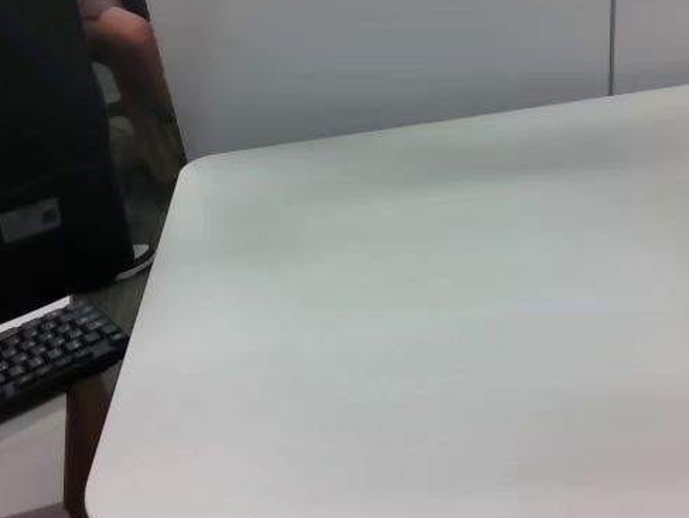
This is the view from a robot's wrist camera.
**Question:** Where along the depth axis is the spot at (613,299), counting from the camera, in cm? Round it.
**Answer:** I'd estimate 47cm.

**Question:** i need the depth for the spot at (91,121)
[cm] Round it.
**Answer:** About 70cm.

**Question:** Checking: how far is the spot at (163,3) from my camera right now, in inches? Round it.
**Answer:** Its depth is about 28in.

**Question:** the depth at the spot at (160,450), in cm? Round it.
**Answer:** 42cm from the camera.

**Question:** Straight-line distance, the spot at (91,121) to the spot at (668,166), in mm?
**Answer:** About 447mm, straight-line.

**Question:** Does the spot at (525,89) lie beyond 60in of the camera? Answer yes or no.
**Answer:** no

